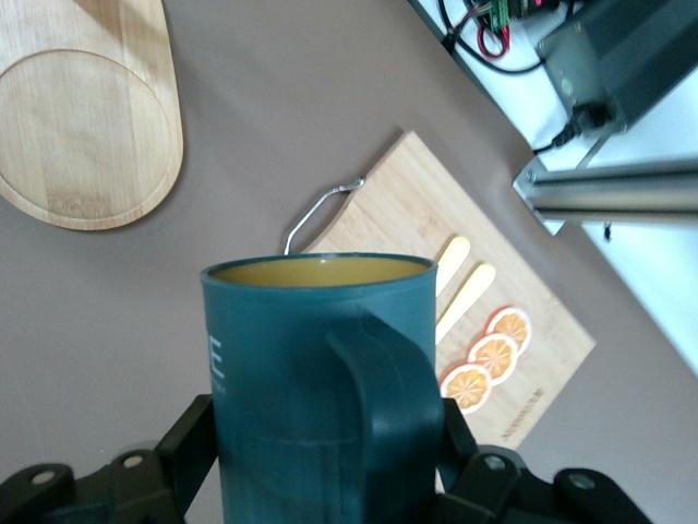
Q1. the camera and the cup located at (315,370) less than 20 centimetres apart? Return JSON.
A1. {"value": true}

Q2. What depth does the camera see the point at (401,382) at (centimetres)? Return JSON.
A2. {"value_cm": 9.5}

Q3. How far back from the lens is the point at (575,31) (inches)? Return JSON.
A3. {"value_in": 15.3}

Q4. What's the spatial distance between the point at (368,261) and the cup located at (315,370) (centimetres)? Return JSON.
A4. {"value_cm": 6.9}

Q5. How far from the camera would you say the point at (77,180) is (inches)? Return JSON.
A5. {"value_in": 12.2}

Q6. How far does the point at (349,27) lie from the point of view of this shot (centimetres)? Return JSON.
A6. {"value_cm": 36.7}

